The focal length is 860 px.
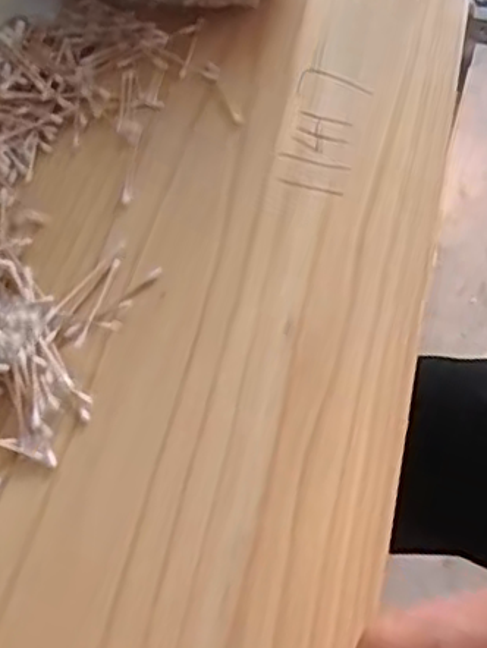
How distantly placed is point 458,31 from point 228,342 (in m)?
0.372

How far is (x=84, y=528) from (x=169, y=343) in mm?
113

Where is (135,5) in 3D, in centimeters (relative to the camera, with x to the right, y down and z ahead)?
(-9.0, -26.2, 68.5)

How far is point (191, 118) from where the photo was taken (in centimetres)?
63.8

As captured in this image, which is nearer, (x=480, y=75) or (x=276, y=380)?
(x=276, y=380)

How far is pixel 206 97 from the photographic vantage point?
2.126 feet

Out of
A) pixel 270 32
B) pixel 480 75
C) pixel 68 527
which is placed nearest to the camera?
pixel 68 527

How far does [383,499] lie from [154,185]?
0.260 m

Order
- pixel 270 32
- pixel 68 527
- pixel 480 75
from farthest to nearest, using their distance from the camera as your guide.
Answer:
1. pixel 480 75
2. pixel 270 32
3. pixel 68 527

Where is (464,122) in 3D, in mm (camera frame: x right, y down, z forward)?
(330, -299, 1232)

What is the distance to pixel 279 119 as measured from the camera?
24.85 inches

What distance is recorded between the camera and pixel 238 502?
501 mm

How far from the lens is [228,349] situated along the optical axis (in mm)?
540

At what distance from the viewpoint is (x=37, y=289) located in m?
0.584

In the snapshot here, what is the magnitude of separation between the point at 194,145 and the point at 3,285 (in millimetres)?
164

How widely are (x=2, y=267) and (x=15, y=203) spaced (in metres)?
0.053

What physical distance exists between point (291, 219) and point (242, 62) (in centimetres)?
15.8

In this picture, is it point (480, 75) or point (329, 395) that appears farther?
point (480, 75)

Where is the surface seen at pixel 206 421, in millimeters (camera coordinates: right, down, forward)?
(-21, 54, 520)

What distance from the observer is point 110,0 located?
2.255 ft

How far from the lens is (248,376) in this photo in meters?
0.532

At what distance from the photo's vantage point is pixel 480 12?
725 mm

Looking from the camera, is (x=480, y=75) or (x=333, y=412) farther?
(x=480, y=75)
